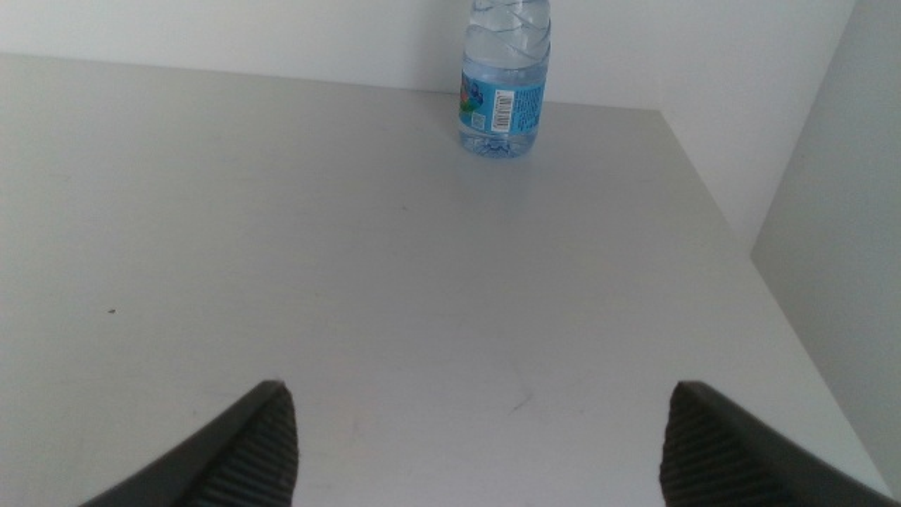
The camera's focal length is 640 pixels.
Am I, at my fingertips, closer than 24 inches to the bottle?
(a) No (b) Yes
b

